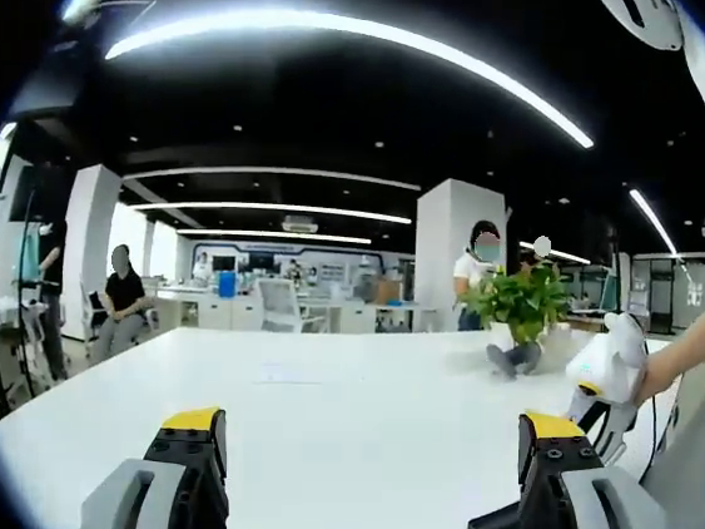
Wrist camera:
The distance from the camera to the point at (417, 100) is 193 centimeters.
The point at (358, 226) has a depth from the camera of 483 centimeters.
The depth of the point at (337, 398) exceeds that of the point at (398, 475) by 25 centimeters.
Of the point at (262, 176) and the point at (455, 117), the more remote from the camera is the point at (262, 176).
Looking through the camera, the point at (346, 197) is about 431 centimeters away.
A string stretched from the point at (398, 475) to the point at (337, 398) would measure 26 centimeters.
